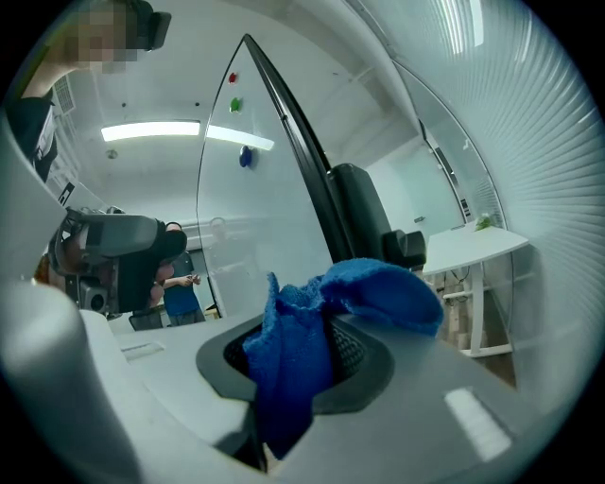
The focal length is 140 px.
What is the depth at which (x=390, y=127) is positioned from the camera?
7.100 ft

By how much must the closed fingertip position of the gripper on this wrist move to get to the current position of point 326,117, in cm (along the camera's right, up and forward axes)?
(59.3, 238.2, 214.9)

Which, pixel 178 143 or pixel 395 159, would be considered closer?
pixel 178 143

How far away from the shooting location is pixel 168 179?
2.19 metres

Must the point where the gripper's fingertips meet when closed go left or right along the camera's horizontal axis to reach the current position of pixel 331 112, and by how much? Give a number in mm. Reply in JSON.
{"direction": "right", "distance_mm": 670}

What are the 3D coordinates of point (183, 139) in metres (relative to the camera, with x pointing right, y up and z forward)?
(-1.868, 1.635, 1.711)

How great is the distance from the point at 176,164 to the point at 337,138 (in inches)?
137.31

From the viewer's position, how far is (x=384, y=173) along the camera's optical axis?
2511 mm

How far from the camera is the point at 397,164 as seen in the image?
7.412 ft

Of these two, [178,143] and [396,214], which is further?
[396,214]

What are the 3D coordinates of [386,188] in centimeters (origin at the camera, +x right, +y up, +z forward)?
(181.7, 99.6, 253.0)

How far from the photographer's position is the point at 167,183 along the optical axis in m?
2.19

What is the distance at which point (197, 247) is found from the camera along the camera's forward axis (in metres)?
2.34

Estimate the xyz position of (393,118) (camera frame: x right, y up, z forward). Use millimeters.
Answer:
(1984, 2431, 2055)

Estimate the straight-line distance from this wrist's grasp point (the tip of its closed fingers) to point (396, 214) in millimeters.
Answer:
3082

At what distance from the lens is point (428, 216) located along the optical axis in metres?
1.96

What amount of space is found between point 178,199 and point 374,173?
4.08 meters

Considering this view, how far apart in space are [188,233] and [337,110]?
346.7cm

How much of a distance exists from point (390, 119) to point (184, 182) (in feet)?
14.61

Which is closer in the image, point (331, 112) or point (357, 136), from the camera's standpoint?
point (331, 112)

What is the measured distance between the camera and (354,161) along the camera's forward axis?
3023mm

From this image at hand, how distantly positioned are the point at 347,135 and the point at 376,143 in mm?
707

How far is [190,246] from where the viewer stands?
224.3 centimetres

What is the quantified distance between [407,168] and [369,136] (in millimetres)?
1172
